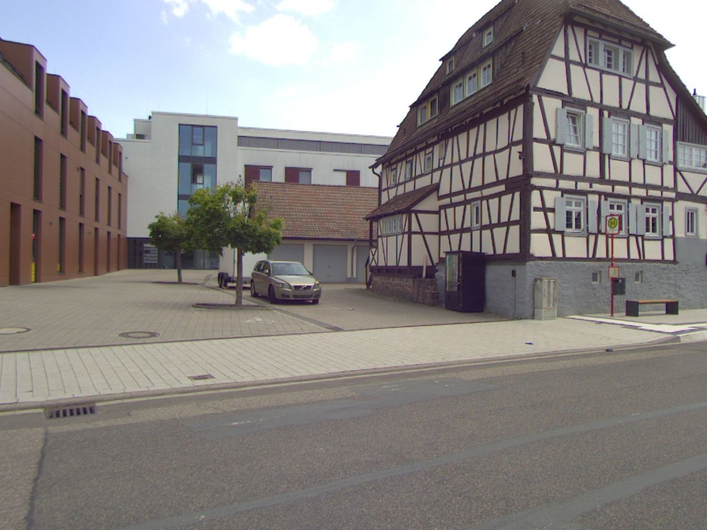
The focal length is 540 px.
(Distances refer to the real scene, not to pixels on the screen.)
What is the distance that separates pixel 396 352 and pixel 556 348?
3.39 m

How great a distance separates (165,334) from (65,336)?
1.69 m

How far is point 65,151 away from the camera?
26.3 m

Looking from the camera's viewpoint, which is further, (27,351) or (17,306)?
(17,306)

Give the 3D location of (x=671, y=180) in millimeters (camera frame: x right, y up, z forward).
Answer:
(11422, 2928, 19454)

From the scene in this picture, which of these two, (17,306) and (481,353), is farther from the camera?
(17,306)

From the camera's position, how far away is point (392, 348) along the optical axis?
9.91m

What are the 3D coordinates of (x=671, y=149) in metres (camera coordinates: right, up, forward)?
(11.45, 3.97, 19.47)

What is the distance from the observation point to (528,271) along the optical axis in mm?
16034

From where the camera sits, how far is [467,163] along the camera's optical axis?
18.8 metres

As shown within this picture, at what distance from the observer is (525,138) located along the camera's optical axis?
1583cm

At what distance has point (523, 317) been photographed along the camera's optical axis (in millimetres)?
14879

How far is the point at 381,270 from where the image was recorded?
2364 cm

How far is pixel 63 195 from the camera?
85.4 feet

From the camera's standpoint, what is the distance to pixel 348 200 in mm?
34957

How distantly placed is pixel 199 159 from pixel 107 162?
10304mm

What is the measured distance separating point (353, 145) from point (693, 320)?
38.3 m

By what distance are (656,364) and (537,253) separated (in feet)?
25.7

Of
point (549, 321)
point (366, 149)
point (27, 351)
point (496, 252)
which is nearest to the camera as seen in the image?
point (27, 351)

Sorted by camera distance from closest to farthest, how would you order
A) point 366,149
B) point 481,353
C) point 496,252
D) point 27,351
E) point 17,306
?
point 27,351, point 481,353, point 17,306, point 496,252, point 366,149

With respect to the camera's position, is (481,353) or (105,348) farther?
(481,353)

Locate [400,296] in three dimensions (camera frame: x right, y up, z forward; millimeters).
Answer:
(1743, -1114, 20033)

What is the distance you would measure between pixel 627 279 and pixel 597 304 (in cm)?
167
